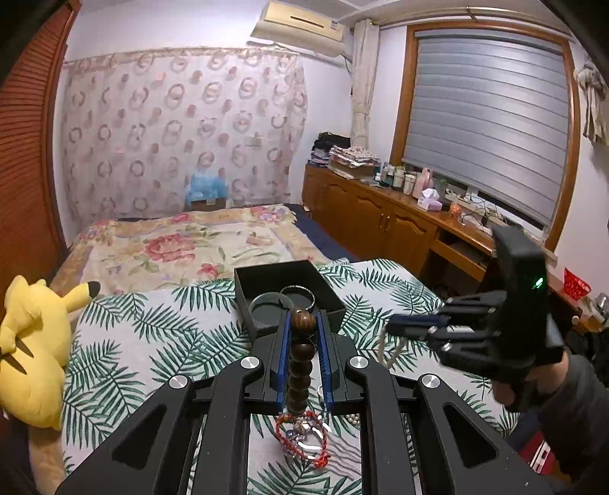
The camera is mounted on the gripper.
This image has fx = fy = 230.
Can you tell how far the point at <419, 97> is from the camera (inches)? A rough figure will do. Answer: 57
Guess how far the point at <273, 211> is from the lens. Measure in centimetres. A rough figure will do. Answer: 153
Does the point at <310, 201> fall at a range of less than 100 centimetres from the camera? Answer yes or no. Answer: No.
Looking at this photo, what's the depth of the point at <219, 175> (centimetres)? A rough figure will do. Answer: 192
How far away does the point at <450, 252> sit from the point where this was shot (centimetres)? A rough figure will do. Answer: 112
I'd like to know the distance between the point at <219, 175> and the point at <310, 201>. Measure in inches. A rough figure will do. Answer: 37
